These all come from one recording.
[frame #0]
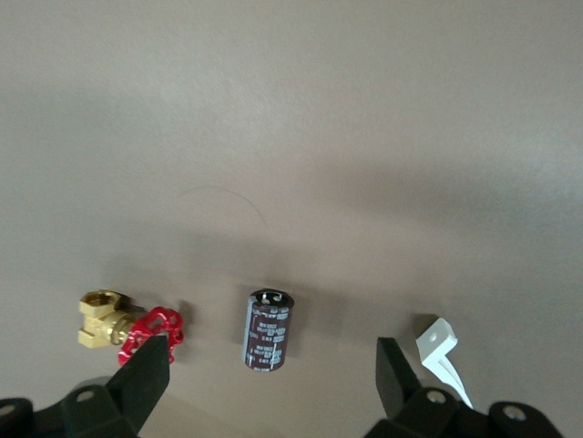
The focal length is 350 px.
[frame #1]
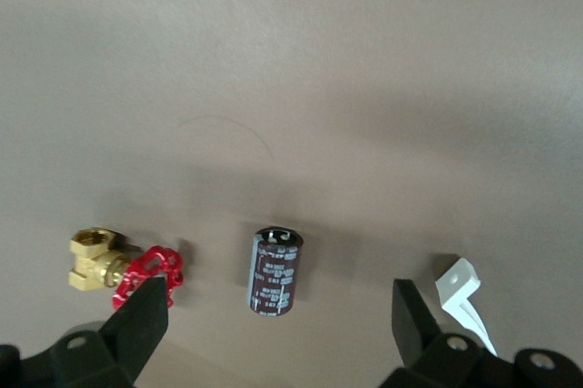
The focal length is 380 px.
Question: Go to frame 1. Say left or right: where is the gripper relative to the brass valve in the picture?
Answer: right

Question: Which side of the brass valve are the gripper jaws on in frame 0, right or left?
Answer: right

